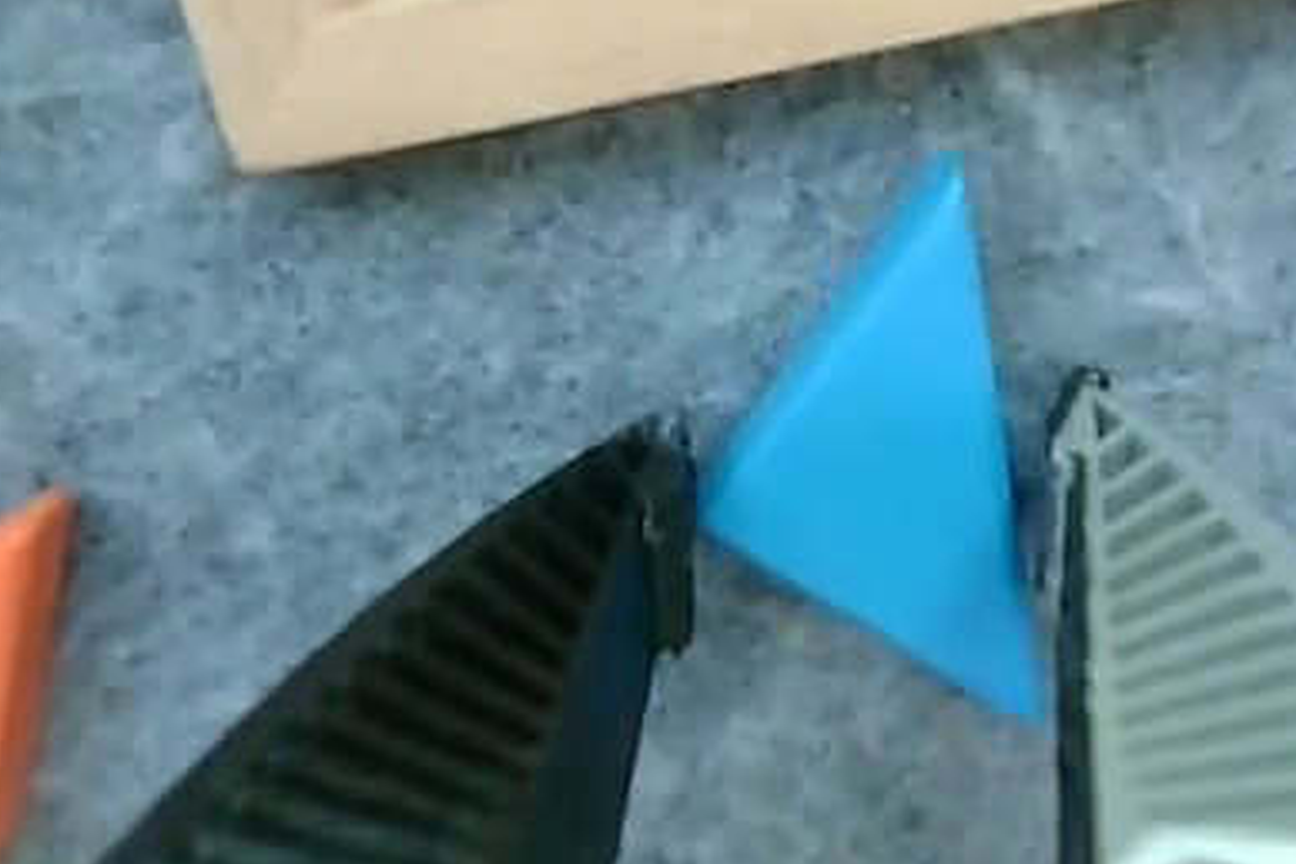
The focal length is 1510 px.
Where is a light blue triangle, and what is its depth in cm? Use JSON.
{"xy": [862, 480], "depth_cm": 11.5}
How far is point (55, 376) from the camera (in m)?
0.12
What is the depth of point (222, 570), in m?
0.13
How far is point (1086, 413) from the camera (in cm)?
11.5
